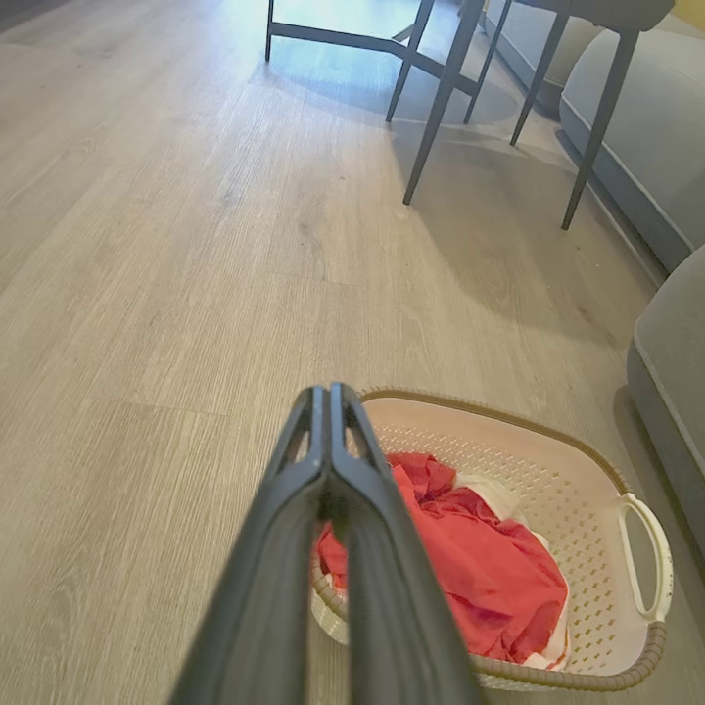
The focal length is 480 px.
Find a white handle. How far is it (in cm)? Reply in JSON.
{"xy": [653, 613], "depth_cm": 36.1}
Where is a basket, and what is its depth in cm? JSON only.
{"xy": [496, 446], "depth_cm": 51.4}
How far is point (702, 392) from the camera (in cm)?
54.1
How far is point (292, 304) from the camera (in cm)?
78.5
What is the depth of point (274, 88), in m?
1.410
